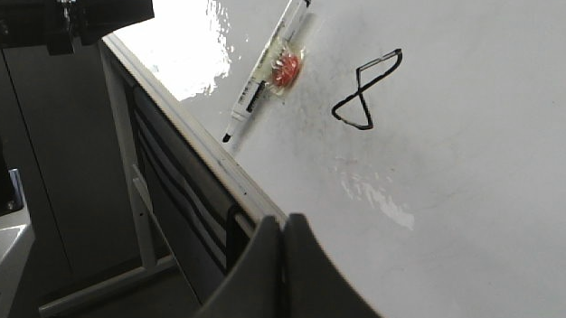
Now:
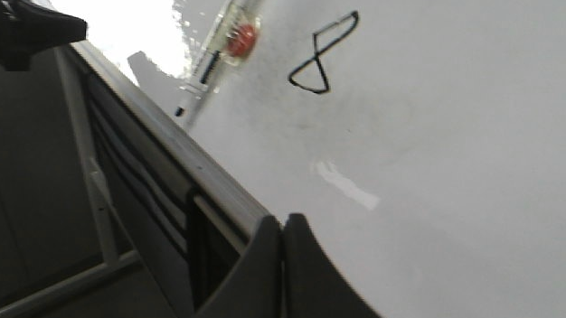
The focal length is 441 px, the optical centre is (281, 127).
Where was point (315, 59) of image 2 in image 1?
[358, 94]
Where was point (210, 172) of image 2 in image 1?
[255, 199]
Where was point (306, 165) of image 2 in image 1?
[349, 200]
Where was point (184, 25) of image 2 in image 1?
[229, 51]
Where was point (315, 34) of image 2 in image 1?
[358, 69]
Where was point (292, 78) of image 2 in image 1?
[335, 111]
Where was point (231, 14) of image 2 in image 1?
[276, 46]
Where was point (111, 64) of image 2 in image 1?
[161, 86]
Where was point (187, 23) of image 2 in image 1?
[232, 49]
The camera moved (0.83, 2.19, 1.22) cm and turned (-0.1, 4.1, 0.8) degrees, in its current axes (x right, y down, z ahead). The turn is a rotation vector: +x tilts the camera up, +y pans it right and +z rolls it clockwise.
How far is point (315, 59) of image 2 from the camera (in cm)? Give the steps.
In image 1: (358, 94)
Lens distortion: small
Corrected for the turn = (358, 94) rotated by (0.1, -4.1, -0.8) degrees = (325, 93)
Shift in y = 93 − 59 = 34 px
Pixels from centre = 93 − 127 = -34 px
Depth = (focal length × move down − pixels from centre × move ahead) ÷ shift = (441 × 2.19 − (-34) × 1.22) ÷ 34 = (965.79 − (-41.48)) ÷ 34 = 1007.27 ÷ 34 = 29.6 cm
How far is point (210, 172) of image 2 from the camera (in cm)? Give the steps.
In image 1: (255, 199)
Lens distortion: small
Corrected for the turn = (255, 199) rotated by (0.1, -4.1, -0.8) degrees = (224, 199)
Shift in y = 199 − 172 = 27 px
Pixels from centre = 199 − 127 = 72 px
Depth = (focal length × move down − pixels from centre × move ahead) ÷ shift = (441 × 2.19 − 72 × 1.22) ÷ 27 = (965.79 − 87.84) ÷ 27 = 877.95 ÷ 27 = 32.5 cm
